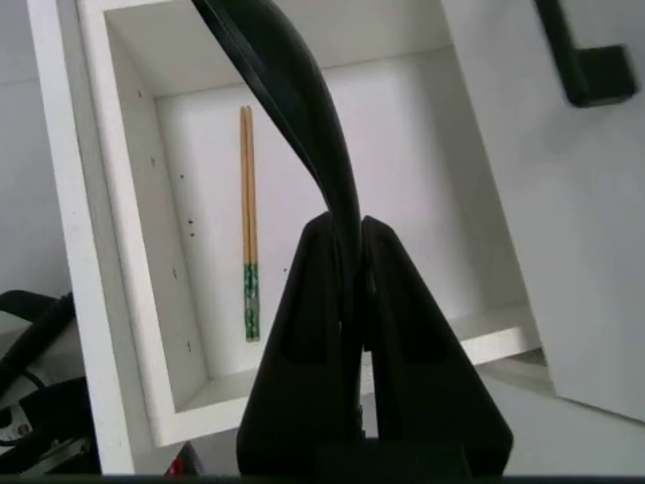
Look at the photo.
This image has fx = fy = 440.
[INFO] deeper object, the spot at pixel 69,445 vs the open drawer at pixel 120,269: the spot at pixel 69,445
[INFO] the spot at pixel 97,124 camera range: 31 centimeters
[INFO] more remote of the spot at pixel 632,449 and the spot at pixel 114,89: the spot at pixel 114,89
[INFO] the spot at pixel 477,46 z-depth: 27 centimeters
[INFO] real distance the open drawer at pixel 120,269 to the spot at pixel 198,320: 15 centimeters
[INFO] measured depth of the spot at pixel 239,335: 43 centimeters
